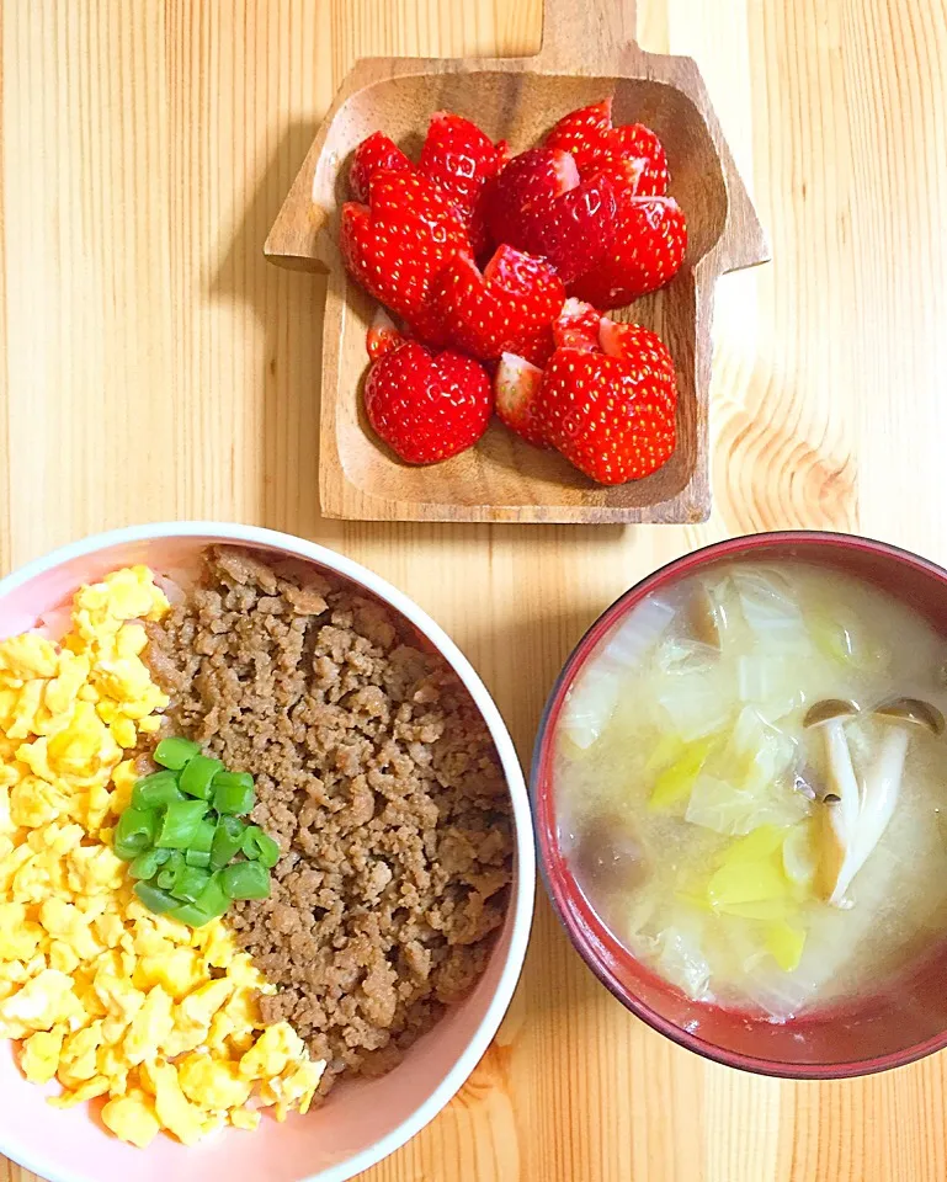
Query: Could you estimate how far the red strawberry near [402, 244] is from the camera?
Result: 33.5 centimeters
Query: distance from the shimeji mushroom near [873, 794] to the red strawberry near [402, 244]?
Result: 15.7 centimeters
Query: What depth would a depth sensor at the camera report for the shimeji mushroom near [873, 794]?
Result: 31.9 centimeters
Query: camera to the spot at [143, 346] distance pls
Result: 36.2 centimeters
